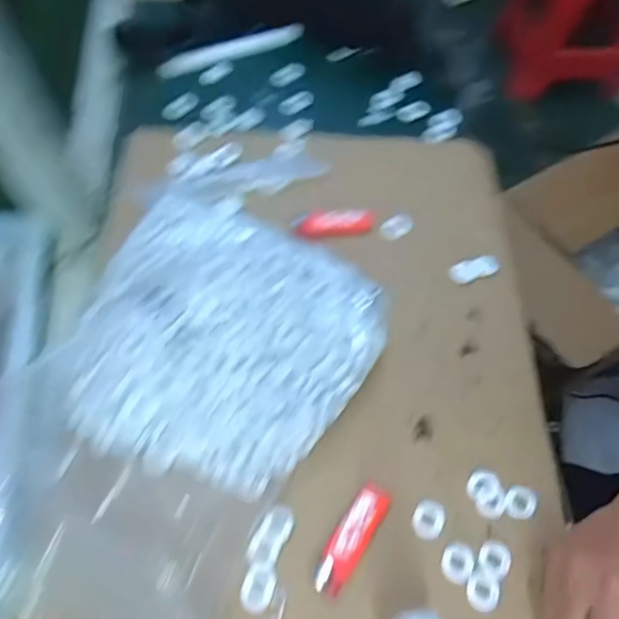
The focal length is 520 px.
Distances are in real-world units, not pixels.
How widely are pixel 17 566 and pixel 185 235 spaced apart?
0.29m

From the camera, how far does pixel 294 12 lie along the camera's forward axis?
68.0 centimetres

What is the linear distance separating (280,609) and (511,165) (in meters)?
1.67

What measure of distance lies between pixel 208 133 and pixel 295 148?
0.10 meters

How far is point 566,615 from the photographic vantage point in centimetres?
33.0

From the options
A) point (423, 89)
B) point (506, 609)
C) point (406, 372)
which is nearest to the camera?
point (506, 609)

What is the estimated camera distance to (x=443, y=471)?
1.430 feet

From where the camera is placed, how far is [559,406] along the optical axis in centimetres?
120.8

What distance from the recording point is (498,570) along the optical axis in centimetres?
39.2

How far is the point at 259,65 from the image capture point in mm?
648

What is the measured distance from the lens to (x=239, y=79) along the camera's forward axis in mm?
648

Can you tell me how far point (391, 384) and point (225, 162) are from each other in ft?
0.99

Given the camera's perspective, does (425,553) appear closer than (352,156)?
Yes

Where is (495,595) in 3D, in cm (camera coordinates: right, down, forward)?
(13.7, 21.1, 38.4)

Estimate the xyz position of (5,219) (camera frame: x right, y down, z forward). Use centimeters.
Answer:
(-27.6, -8.1, 47.1)

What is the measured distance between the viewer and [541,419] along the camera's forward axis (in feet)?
1.49

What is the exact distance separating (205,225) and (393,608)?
353mm

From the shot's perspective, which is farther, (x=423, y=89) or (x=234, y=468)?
(x=423, y=89)

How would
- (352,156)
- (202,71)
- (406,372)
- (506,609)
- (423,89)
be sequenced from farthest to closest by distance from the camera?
(423,89), (202,71), (352,156), (406,372), (506,609)

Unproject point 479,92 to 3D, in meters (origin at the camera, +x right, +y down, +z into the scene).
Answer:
(0.524, -0.670, 1.606)

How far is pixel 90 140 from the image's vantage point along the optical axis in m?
0.58

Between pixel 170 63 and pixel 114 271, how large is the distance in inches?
13.06

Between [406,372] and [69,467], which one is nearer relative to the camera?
[69,467]
